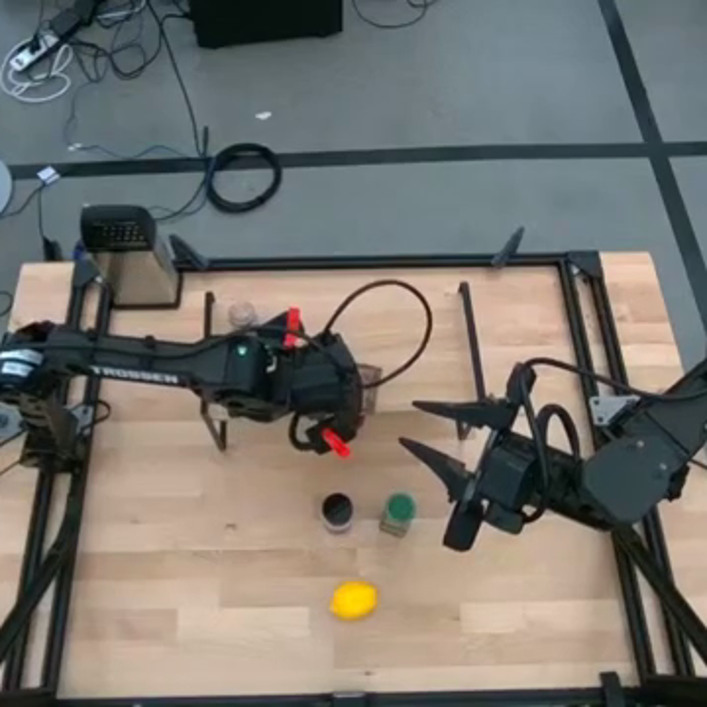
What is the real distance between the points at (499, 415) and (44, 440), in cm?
64.7
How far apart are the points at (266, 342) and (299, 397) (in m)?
0.071
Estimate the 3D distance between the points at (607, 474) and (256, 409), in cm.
35.1
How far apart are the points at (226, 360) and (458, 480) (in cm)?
26.4
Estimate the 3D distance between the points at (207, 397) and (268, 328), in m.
0.176
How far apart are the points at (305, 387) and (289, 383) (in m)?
0.018
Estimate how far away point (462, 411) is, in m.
0.589
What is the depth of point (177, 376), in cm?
65.4
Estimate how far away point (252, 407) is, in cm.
66.5
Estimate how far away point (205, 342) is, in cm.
66.5
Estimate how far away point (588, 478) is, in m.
0.503
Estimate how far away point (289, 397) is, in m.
0.679
